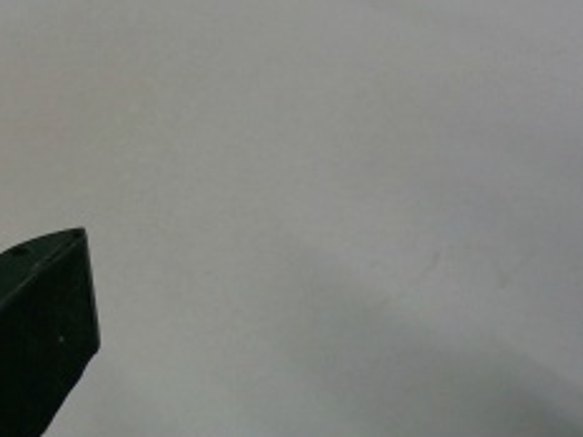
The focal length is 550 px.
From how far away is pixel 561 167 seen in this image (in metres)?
0.158

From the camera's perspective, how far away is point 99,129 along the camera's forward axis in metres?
0.220

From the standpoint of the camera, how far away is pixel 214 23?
0.804 feet

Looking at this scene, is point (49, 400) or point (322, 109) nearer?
point (49, 400)

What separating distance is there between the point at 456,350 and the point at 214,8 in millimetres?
192

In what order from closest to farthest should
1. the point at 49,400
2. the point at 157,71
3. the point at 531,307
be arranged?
the point at 49,400
the point at 531,307
the point at 157,71

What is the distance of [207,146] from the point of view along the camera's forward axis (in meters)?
0.198

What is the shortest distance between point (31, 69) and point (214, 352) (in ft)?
0.603

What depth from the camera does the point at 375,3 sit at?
227 mm

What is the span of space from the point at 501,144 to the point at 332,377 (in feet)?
0.293

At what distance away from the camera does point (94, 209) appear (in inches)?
7.62

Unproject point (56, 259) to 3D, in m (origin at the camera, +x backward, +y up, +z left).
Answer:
(-0.080, -0.006, 0.034)

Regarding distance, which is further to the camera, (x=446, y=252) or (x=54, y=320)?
(x=446, y=252)

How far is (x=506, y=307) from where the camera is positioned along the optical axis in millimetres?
138

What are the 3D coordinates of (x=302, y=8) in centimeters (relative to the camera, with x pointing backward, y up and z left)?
(-23.7, 9.2, -0.5)

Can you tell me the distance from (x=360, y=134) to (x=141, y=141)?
0.275ft

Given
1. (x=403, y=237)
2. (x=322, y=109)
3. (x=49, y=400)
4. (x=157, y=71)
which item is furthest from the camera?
(x=157, y=71)

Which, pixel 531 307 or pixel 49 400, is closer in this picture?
pixel 49 400

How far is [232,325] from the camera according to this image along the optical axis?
0.503 ft

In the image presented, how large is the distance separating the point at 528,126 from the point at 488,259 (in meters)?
0.051

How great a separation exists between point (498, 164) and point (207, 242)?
93 millimetres

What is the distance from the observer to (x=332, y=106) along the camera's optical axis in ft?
0.641

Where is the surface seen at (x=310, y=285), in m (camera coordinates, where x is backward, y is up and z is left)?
(-0.155, -0.019, -0.005)
